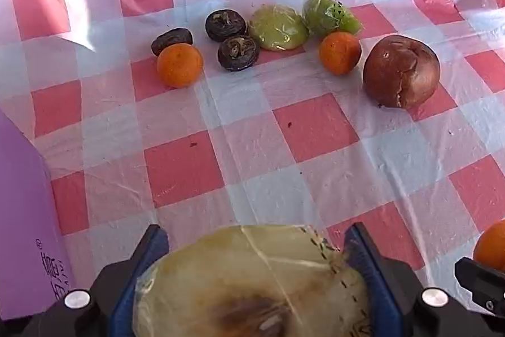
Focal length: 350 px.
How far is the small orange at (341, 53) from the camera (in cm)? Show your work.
Actual size ~ 3.6 cm
Edge pixels: (325, 37), (354, 66)
Size in the image = sqrt((354 - 325)**2 + (66 - 37)**2) = 41 px
Distance = focal length * actual size / size in the image = 350 * 3.6 / 41 = 30.7 cm
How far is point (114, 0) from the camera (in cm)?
30.5
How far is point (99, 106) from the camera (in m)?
0.307
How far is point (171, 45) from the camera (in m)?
0.300
